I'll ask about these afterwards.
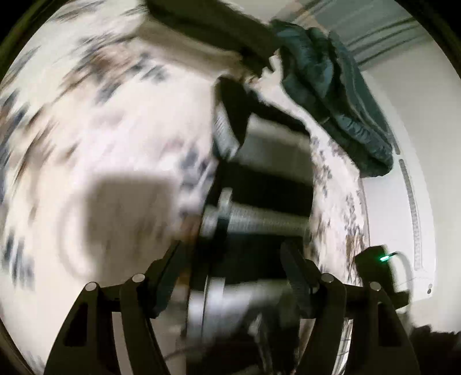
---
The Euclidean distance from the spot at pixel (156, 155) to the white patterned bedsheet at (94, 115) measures 3.9 inches.
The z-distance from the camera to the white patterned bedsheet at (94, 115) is 5.7 inches.
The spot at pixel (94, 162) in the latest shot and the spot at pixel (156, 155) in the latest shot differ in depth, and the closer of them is the spot at pixel (94, 162) in the latest shot.
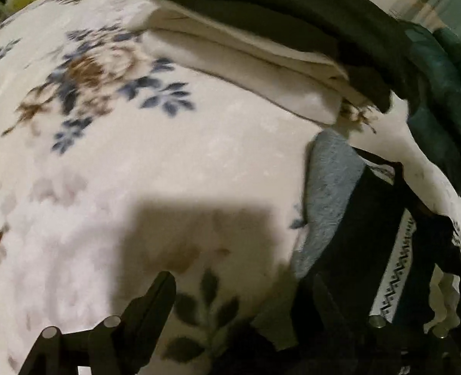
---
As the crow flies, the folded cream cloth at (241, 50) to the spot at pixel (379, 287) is 11.2 inches.
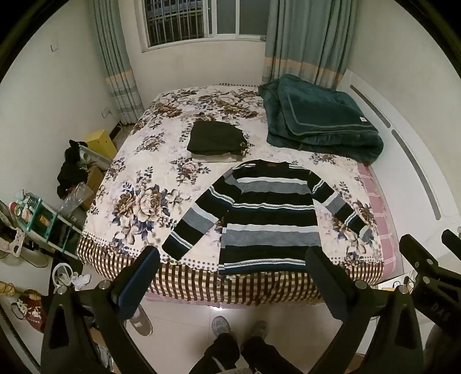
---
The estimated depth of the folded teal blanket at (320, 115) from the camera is 34.5 inches.
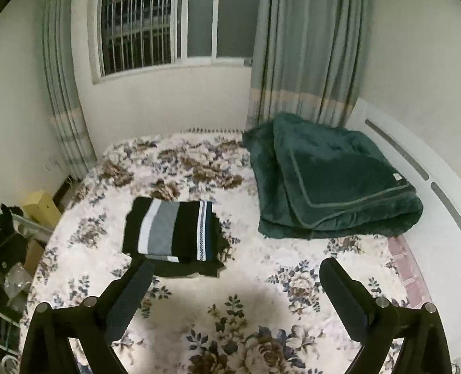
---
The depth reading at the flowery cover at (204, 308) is 25.3 inches.
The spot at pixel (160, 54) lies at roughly 65.2 inches from the camera.
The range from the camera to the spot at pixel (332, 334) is 21.7 inches.
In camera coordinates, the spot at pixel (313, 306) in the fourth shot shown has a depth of 25.6 inches.
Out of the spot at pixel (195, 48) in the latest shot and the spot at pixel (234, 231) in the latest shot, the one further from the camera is the spot at pixel (195, 48) in the latest shot.
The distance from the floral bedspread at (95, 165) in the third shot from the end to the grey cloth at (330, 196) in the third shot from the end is 8.0 inches.
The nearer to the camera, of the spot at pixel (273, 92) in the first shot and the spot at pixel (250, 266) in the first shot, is the spot at pixel (250, 266) in the first shot.
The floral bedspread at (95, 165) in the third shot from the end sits 6.3 inches from the camera.
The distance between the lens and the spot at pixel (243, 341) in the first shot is 7.3 inches.
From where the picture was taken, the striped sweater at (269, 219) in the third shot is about 30.4 inches away.
